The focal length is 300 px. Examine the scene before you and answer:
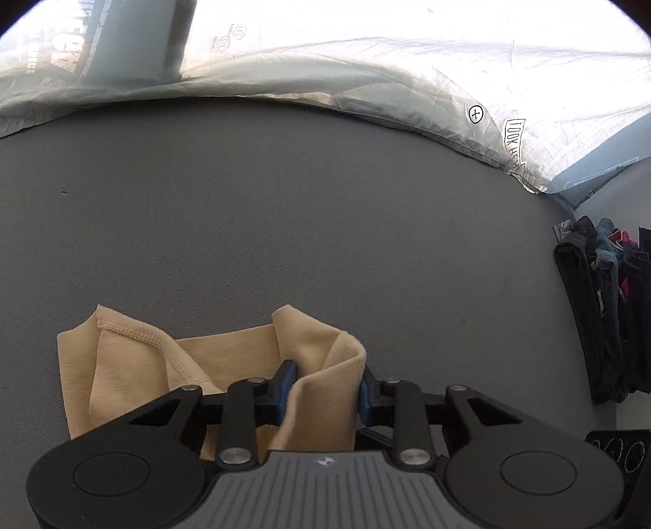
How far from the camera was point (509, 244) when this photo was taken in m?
0.318

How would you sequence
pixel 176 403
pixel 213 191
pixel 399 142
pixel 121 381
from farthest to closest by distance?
pixel 399 142
pixel 213 191
pixel 121 381
pixel 176 403

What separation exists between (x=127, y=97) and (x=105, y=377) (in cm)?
18.7

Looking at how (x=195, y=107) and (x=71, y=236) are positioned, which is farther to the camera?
(x=195, y=107)

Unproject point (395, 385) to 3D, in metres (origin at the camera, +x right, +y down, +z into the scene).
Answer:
(0.024, 0.031, 0.101)

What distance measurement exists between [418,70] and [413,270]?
218mm

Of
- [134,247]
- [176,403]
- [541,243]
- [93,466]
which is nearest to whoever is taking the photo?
[93,466]

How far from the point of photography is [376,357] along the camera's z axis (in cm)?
18.7

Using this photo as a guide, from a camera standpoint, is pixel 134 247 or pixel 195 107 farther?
pixel 195 107

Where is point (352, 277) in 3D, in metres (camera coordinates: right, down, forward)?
(0.018, -0.013, 0.197)

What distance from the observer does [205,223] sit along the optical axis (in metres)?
0.162

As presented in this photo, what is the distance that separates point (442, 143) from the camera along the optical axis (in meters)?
0.317

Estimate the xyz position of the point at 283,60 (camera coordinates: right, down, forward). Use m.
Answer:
(-0.034, -0.191, 0.189)

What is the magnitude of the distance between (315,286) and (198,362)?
0.268 feet

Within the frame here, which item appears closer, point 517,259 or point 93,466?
point 93,466

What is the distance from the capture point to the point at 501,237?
312 mm

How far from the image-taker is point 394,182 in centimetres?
24.8

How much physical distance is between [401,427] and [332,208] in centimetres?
16.7

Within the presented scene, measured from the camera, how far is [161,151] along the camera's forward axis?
16.1 centimetres

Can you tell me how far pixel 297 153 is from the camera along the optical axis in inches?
8.24

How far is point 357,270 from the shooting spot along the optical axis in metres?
0.200

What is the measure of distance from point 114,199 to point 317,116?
0.180 meters

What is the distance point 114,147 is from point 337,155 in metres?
0.169
